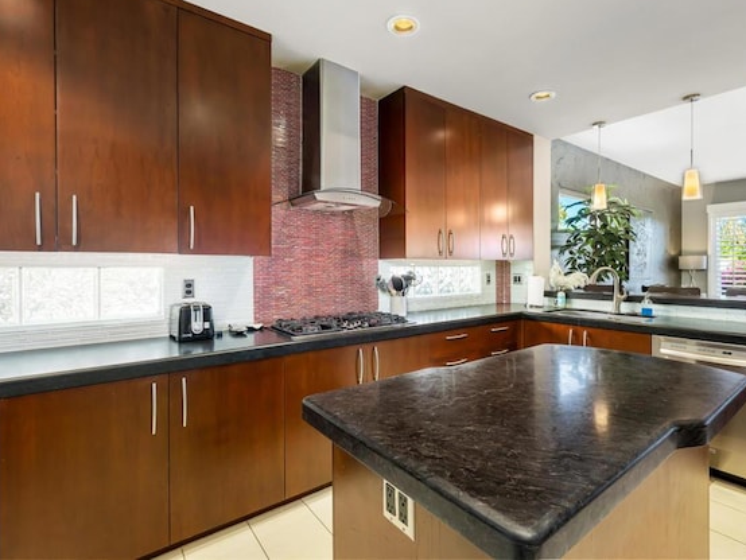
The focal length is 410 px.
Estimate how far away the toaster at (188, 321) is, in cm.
214.5
